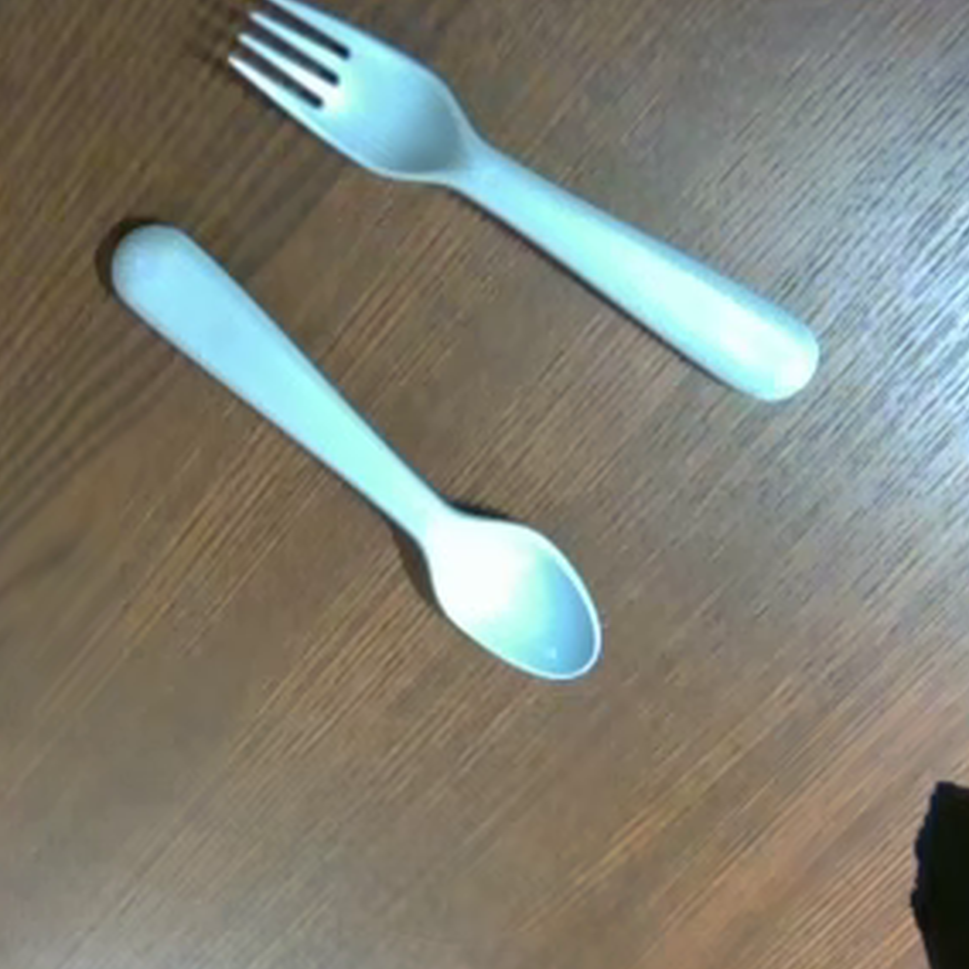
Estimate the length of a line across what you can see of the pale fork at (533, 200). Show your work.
True span ≈ 15.9 cm
Edges: (246, 28), (814, 368)
Span in the image = √((814 − 246)² + (368 − 28)²) = 662 px
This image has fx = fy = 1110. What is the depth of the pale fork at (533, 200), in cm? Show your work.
Depth = focal length × true span / span in the image = 1110 × 15.9 / 662 = 26.7 cm
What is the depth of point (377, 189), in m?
0.262
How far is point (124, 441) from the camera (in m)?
0.283
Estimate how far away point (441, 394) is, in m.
0.280
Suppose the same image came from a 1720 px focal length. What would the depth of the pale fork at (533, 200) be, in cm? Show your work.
Depth = focal length × true span / span in the image = 1720 × 15.9 / 662 = 41.3 cm
